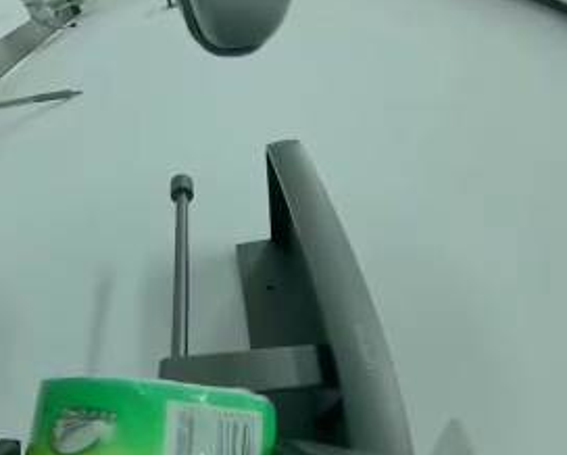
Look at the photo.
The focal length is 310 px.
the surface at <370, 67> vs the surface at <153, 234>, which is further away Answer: the surface at <370, 67>
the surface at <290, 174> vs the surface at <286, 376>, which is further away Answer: the surface at <290, 174>
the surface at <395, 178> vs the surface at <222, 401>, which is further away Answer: the surface at <395, 178>
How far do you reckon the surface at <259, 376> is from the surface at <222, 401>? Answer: roughly 0.050 meters
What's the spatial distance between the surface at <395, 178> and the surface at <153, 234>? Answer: roughly 0.241 meters
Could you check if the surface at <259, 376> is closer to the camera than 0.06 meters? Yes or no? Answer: no
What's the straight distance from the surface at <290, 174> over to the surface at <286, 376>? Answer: roughly 0.109 meters
